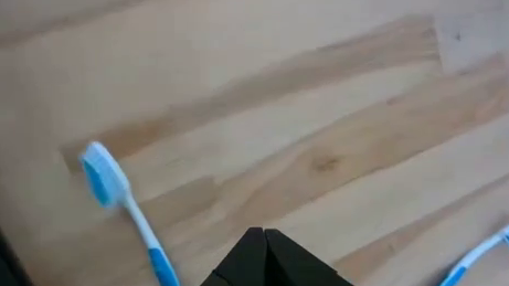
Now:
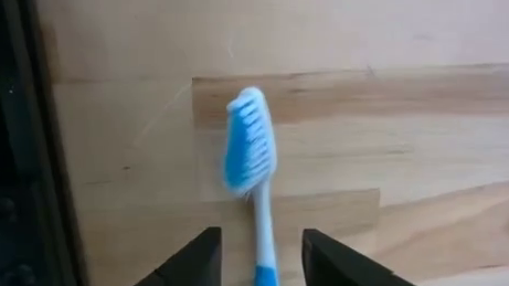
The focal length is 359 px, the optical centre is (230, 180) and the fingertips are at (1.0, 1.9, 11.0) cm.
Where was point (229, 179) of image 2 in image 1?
[100, 201]
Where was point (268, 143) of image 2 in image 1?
[116, 172]
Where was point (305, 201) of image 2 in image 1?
[164, 198]
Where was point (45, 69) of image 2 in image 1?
out of view
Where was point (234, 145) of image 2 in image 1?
[94, 180]
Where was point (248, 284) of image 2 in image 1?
[149, 263]
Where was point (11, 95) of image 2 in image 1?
out of view
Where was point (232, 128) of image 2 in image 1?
[88, 171]
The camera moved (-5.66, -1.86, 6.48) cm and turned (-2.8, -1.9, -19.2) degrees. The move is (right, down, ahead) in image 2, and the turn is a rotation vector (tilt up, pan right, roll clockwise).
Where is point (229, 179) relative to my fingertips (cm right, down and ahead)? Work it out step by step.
In image 1: (100, 201)
Lens distortion: small
Corrected for the turn = (100, 201) rotated by (2.8, 1.9, 19.2) degrees = (116, 142)
Disparity in x = 116 - 229 = -113 px
Pixels from centre = 116 - 230 = -114 px
Depth = (focal length × move right - pixels from centre × move ahead) / disparity = (359 × (-5.66) - (-114) × 6.48) / (-113) = (-2031.94 - (-738.72)) / (-113) = -1293.22 / (-113) = 11.4 cm
Right of the camera = (x - centre x) × depth / focal length = (229 - 230) × 11.4 / 359 = 0.0 cm
Down from the camera = (y - centre y) × depth / focal length = (179 - 180) × 11.4 / 359 = 0.0 cm
From the fingertips = (right, down, depth) - fingertips = (0.0, 0.0, 11.4) - (1.0, 1.9, 11.0) = (-1.0, -1.9, 0.4) cm
Between the fingers? maybe
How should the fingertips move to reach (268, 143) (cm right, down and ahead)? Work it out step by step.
In image 1: (116, 172)
Lens distortion: small
Corrected for the turn = (116, 172) rotated by (2.8, 1.9, 19.2) degrees = (140, 120)
Disparity in x = 140 - 268 = -128 px
Pixels from centre = 140 - 230 = -90 px
Depth = (focal length × move right - pixels from centre × move ahead) / disparity = (359 × (-5.66) - (-90) × 6.48) / (-128) = (-2031.94 - (-583.2)) / (-128) = -1448.74 / (-128) = 11.3 cm
Right of the camera = (x - centre x) × depth / focal length = (268 - 230) × 11.3 / 359 = 1.2 cm
Down from the camera = (y - centre y) × depth / focal length = (143 - 180) × 11.3 / 359 = -1.2 cm
From the fingertips = (right, down, depth) - fingertips = (1.2, -1.2, 11.3) - (1.0, 1.9, 11.0) = (0.2, -3.1, 0.3) cm
Between the fingers? no
